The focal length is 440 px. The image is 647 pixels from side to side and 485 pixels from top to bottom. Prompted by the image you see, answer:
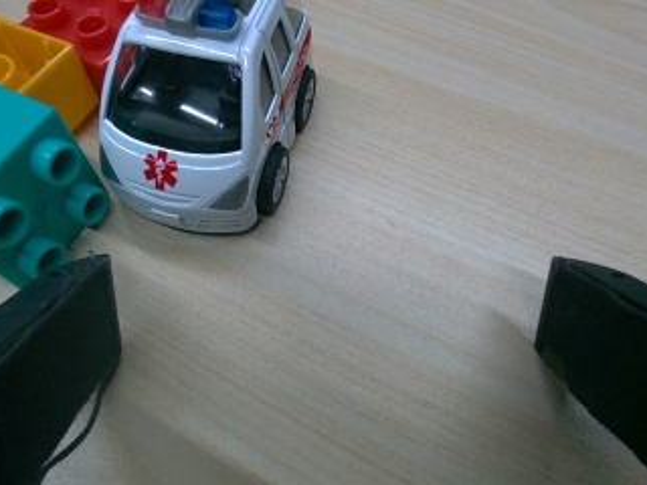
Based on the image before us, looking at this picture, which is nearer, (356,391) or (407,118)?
(356,391)

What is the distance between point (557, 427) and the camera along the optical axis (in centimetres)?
9.3

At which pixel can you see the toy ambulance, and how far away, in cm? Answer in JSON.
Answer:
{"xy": [205, 112], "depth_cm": 9.2}

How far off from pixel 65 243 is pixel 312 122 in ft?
0.24

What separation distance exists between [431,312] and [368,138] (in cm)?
5.3

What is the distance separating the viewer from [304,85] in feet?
0.38

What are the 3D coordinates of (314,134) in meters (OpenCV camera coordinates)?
(-0.003, -0.031, 0.127)

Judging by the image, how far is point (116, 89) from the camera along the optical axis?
92 millimetres

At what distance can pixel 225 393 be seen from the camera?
0.09 meters

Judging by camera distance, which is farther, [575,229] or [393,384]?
[575,229]

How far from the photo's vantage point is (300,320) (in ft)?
0.33

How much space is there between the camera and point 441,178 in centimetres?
12.2

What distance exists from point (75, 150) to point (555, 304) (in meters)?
0.10

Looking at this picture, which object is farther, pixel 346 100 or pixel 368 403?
pixel 346 100

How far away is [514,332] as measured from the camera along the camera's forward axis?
102mm

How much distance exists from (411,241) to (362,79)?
2.26 inches

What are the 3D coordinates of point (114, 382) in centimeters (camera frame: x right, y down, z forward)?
(-4.5, 3.0, 9.1)

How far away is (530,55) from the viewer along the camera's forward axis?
0.15 meters
